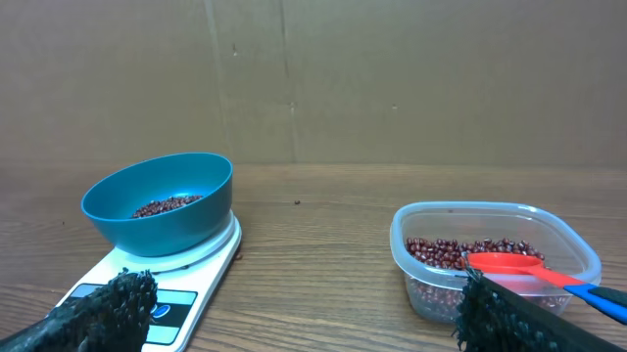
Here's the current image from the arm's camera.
Distance from the jaw tips to the white scale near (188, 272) along the approach axis, in inches? No need to be exact.
8 inches.
How far ahead of your fingertips is the blue bowl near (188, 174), counting only the way the gripper faces, in inches? No need to be exact.
13 inches.
Please say distance from gripper finger tip until the red scoop near (495, 263). [inches] No need to be exact.
9 inches.
Relative to the gripper, how far over to the left or right is the blue bowl, in inches? No need to be exact.
Left: 7 inches.
In this wrist-cam shot, is the white scale on the left or the right side of the fingers?
Left.
